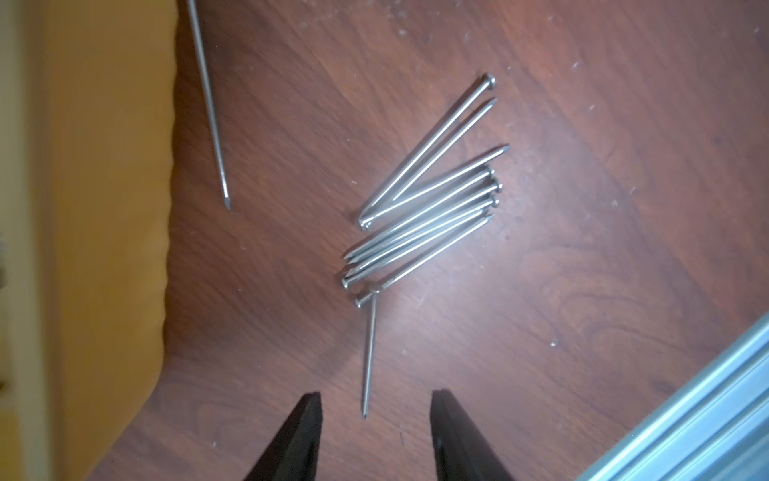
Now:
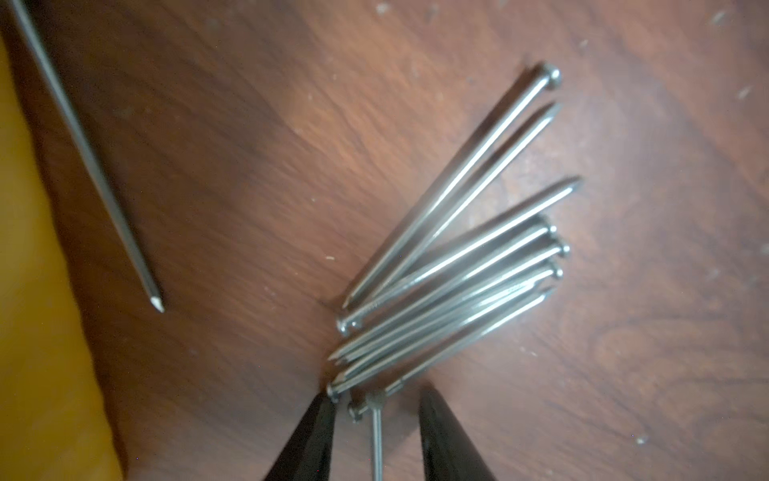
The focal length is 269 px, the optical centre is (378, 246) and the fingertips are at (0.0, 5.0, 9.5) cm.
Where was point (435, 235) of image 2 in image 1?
[422, 171]
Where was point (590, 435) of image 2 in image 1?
[519, 337]
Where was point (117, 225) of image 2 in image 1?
[214, 139]
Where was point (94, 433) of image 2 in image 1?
[155, 313]
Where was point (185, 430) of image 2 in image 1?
[221, 320]
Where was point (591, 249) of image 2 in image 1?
[516, 193]
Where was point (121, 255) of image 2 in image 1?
[208, 165]
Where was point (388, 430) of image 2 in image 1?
[379, 325]
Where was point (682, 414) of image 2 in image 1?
[577, 322]
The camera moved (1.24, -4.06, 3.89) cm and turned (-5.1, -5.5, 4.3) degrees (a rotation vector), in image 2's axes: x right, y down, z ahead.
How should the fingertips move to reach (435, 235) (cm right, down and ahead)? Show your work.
Match in image 1: (422, 171)
Lens distortion: small
With the camera's turn undone = (422, 171) rotated by (5.1, 5.5, -4.3) degrees = (444, 138)
Disparity in y = 138 − 235 = -97 px
Pixels from centre = 138 − 246 = -108 px
Depth = (focal length × move down − pixels from centre × move ahead) / disparity = (269 × (-4.06) − (-108) × 3.89) / (-97) = (-1092.14 − (-420.12)) / (-97) = -672.02 / (-97) = 6.9 cm
Right of the camera = (x − centre x) × depth / focal length = (435 − 378) × 6.9 / 269 = 1.5 cm
Down from the camera = (y − centre y) × depth / focal length = (235 − 246) × 6.9 / 269 = -0.3 cm
From the fingertips = (right, down, depth) − fingertips = (1.5, -0.3, 6.9) − (0.0, 5.0, 9.5) = (1.5, -5.3, -2.6) cm
Would the fingertips close on that exact spot? no
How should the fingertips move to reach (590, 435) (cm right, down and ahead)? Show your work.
Match in image 1: (519, 337)
Lens distortion: small
With the camera's turn undone = (519, 337) rotated by (5.1, 5.5, -4.3) degrees = (556, 303)
Disparity in y = 303 − 435 = -132 px
Pixels from centre = 303 − 246 = 57 px
Depth = (focal length × move down − pixels from centre × move ahead) / disparity = (269 × (-4.06) − 57 × 3.89) / (-132) = (-1092.14 − 221.73) / (-132) = -1313.87 / (-132) = 10.0 cm
Right of the camera ≈ 8.0 cm
Down from the camera ≈ 6.6 cm
From the fingertips = (right, down, depth) − fingertips = (8.0, 6.6, 10.0) − (0.0, 5.0, 9.5) = (8.0, 1.6, 0.5) cm
Would the fingertips close on that exact spot? no
